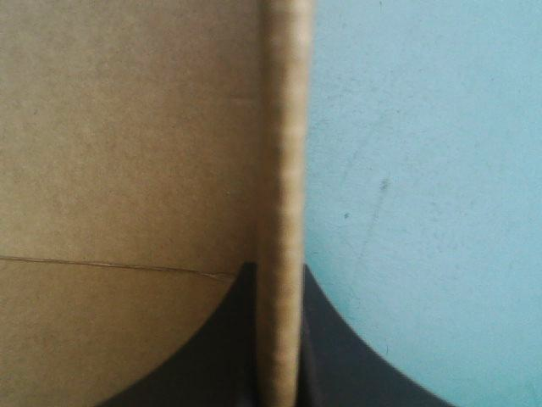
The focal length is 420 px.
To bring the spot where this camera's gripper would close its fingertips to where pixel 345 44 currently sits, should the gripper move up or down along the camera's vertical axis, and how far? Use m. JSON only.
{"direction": "up", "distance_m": 0.142}

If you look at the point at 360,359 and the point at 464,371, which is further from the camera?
the point at 464,371

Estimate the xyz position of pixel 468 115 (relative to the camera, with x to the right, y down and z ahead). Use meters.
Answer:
(0.155, -0.053, 0.329)

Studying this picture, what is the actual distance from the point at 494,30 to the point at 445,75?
2.13 inches

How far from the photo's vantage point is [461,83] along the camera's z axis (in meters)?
0.331

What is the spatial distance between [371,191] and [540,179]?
13.1 cm

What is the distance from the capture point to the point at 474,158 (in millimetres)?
326

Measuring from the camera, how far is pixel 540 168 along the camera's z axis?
12.87 inches

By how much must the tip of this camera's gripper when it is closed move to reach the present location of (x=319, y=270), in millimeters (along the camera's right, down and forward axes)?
(36, 33, 195)

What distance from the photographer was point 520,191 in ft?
1.067

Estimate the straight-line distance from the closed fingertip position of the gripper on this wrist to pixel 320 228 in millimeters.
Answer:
201

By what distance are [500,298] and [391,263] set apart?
8.5 cm

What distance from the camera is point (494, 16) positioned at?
335 millimetres

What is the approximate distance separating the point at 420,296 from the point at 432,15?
0.719ft

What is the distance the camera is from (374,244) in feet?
1.049

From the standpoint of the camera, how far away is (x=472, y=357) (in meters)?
0.315

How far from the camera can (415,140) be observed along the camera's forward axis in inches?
12.87

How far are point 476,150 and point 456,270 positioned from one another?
3.67 inches

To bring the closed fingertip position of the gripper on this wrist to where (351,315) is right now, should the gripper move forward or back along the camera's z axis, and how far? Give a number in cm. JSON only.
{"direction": "forward", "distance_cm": 19.3}

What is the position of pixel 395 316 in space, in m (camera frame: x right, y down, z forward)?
(0.094, 0.099, 0.315)

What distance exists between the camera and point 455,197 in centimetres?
32.4

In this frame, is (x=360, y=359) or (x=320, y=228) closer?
(x=360, y=359)

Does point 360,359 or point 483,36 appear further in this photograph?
point 483,36

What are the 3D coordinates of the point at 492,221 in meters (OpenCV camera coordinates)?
(0.170, 0.029, 0.323)

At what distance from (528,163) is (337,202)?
0.152 meters
